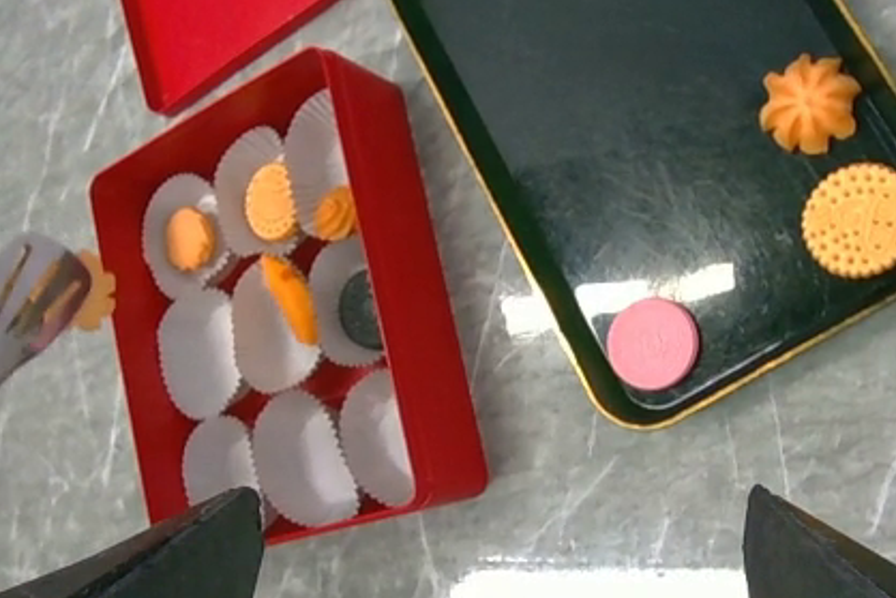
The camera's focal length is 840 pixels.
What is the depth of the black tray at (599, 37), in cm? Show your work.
Actual span ≈ 18.6 cm
Edge pixels: (488, 190), (843, 9)
Span in pixels = √((843 − 488)² + (190 − 9)²) = 398 px
Depth = focal length × actual span / span in pixels = 840 × 18.6 / 398 = 39.3 cm
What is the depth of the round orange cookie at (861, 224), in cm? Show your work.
Actual span ≈ 4.9 cm
Edge pixels: (861, 163), (861, 277)
Span in pixels = 277 − 163 = 114 px
Depth = focal length × actual span / span in pixels = 840 × 4.9 / 114 = 36.1 cm
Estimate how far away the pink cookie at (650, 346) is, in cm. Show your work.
Actual span ≈ 4.4 cm
Edge pixels: (621, 376), (686, 311)
Span in pixels = √((686 − 621)² + (376 − 311)²) = 92 px
Depth = focal length × actual span / span in pixels = 840 × 4.4 / 92 = 40.2 cm
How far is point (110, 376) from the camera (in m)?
0.61
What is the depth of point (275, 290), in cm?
50.1
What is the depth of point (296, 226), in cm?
49.8
